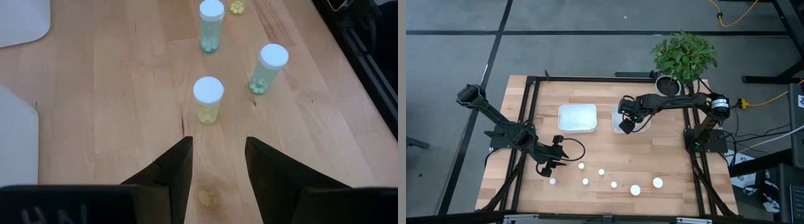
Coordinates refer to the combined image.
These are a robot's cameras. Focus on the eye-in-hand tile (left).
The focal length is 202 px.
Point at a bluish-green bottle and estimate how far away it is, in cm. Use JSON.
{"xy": [211, 26], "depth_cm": 23.2}
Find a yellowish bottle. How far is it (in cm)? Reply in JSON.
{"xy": [208, 99], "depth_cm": 17.8}
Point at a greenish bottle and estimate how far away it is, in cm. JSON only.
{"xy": [269, 67], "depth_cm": 19.6}
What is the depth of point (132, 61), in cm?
27.1
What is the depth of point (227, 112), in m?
0.24
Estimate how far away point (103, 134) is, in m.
0.23
